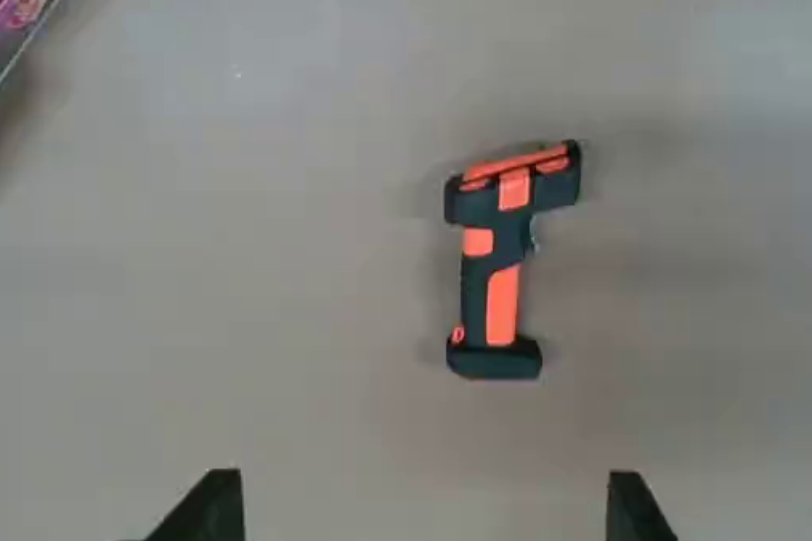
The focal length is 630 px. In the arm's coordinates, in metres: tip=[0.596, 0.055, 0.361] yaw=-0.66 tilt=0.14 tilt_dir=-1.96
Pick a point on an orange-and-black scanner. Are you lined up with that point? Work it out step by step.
Orange-and-black scanner: at (493, 198)
Spot straight below the gripper: (441, 223)
Error right in the image ≈ 0.038 m
Error up in the image ≈ 0.028 m
Image right, in the arm's axes = (cos(yaw), sin(yaw)) = (cos(-0.66), sin(-0.66)) = (0.790, -0.613)
Image up, in the arm's axes = (-sin(yaw), cos(yaw)) = (0.613, 0.790)
Move = error right × image right + error up × image up = 0.038 × (0.790, -0.613) + 0.028 × (0.613, 0.790) = (0.047, -0.001) m
New position = tip + move = (0.596, 0.055) + (0.047, -0.001) = (0.643, 0.054) m
Distance to move = √(0.047² + (-0.001)²) = 0.047 m
Lined up (within 0.02 m)? 0.047 ≥ 0.02, so no
